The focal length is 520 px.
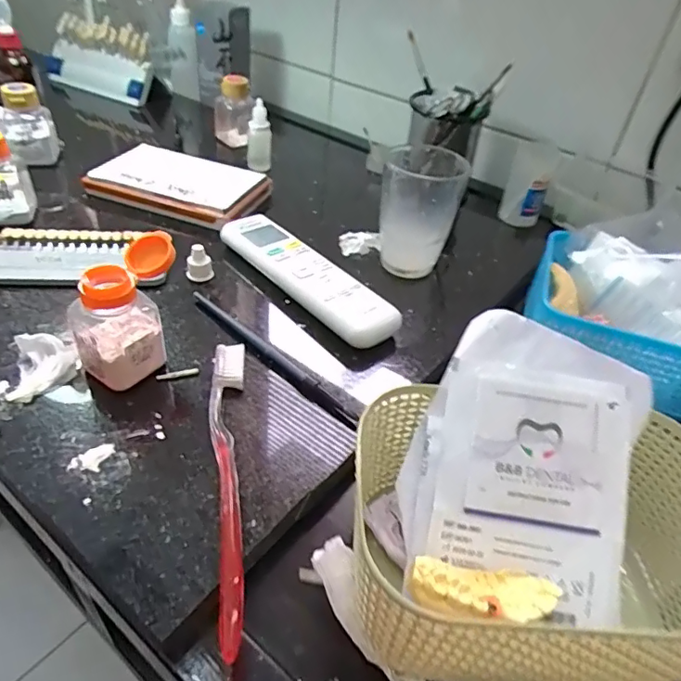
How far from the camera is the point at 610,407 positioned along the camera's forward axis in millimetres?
257

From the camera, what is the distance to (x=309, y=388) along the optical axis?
337mm

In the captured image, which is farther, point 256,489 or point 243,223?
point 243,223

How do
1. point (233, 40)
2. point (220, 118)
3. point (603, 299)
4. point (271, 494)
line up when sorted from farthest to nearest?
point (233, 40) > point (220, 118) > point (603, 299) > point (271, 494)

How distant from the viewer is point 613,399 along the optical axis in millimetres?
259

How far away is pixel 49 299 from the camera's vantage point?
15.10 inches

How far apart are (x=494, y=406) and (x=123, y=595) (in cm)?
19.2

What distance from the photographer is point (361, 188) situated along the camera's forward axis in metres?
0.638

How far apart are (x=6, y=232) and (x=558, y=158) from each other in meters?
0.526

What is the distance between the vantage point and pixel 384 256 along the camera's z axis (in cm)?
45.7

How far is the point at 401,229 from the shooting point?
43.3 cm

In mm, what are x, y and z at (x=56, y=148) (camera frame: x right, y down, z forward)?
(-299, -202, 552)

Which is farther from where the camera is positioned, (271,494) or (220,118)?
(220,118)

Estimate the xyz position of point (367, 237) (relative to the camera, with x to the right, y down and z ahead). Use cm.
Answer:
(2.5, -9.5, 48.4)

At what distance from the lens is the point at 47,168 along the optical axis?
553 mm

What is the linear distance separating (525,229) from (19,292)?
1.645ft

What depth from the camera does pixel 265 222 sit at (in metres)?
0.457

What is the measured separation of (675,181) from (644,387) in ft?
1.242

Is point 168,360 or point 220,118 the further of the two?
point 220,118

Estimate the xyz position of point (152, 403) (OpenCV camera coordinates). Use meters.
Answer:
(-0.114, 0.038, 0.318)

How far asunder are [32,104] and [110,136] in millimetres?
373

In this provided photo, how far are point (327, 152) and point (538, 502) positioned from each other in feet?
2.047

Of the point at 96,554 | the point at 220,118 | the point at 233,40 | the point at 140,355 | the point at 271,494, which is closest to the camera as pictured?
the point at 96,554
